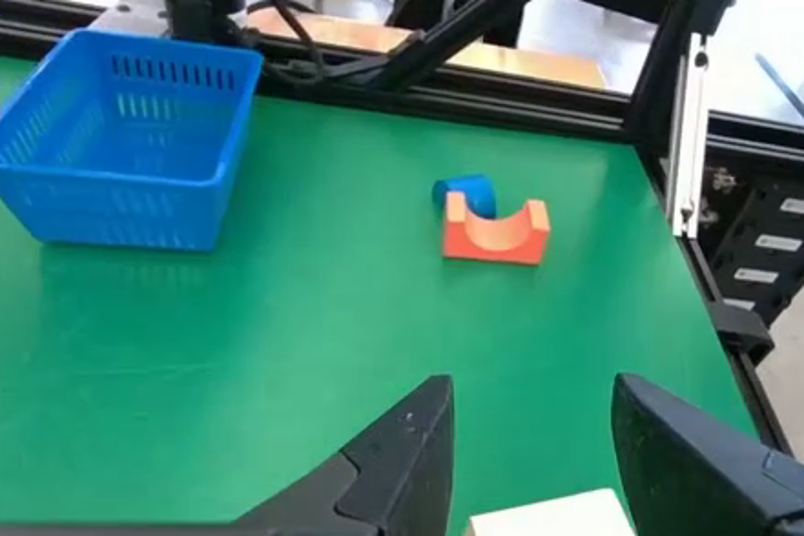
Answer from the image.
[request] Tell me the sideways distance I'd have to cover to line up with the blue block at (469, 186). (Unit: centimeters) Positive means right.
[reply] -1.4
[request] How far forward until the jaws are level with the blue block at (469, 186), in centimeters?
[reply] 27.9
[request] Tool tip moves 12 cm along its heading. Still short of the red arch at (496, 237) afterwards?
[reply] yes
